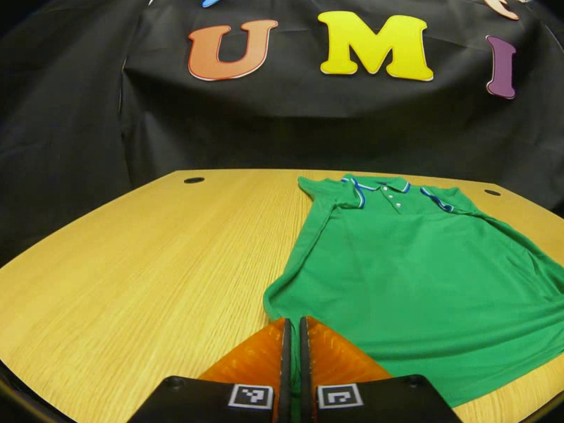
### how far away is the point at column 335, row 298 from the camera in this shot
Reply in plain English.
The distance from the camera to the point at column 335, row 298 is 16.4 cm.

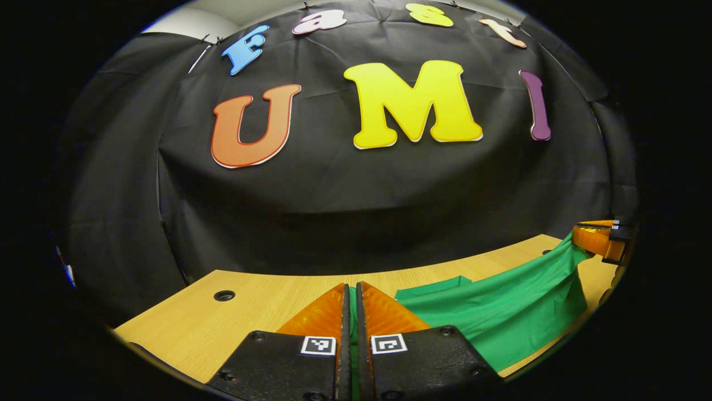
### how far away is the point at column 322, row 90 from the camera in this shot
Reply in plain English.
The distance from the camera to the point at column 322, row 90 is 39.4 cm.

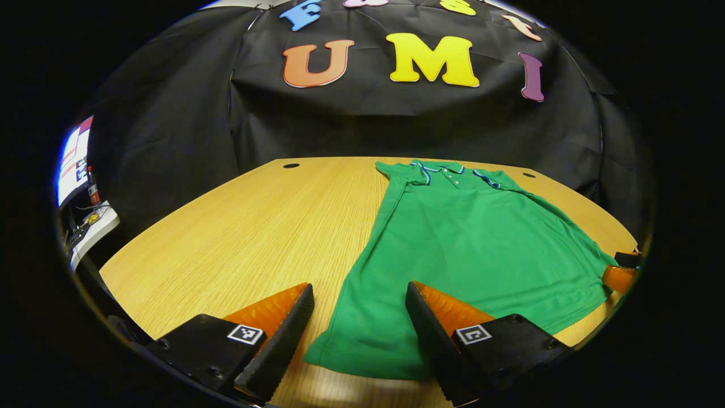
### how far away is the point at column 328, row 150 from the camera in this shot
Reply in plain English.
The distance from the camera to the point at column 328, row 150 is 64.1 cm.

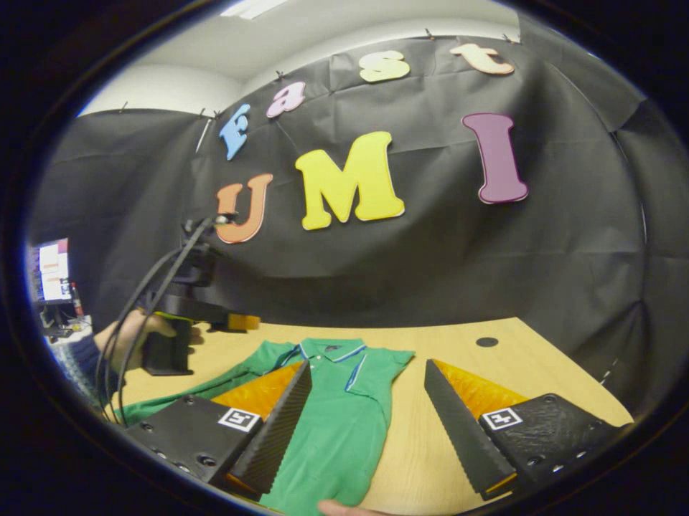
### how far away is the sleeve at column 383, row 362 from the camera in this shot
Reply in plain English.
The distance from the camera to the sleeve at column 383, row 362 is 41.1 cm.

